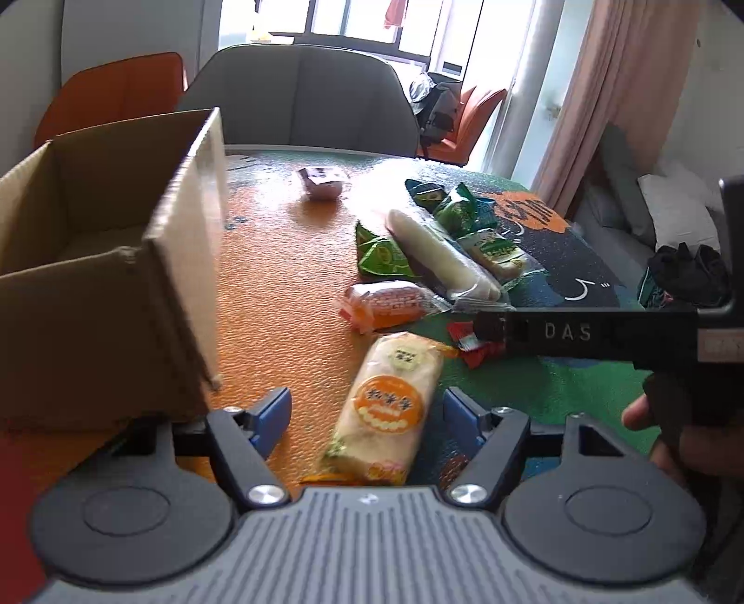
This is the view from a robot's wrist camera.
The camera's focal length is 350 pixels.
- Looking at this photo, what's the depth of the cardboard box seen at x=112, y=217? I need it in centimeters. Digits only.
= 22.0
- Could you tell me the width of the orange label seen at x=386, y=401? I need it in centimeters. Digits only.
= 2.7
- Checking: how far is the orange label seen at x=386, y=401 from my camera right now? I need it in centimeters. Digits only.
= 13.4
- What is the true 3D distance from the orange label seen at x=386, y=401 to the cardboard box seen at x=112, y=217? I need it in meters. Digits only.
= 0.260
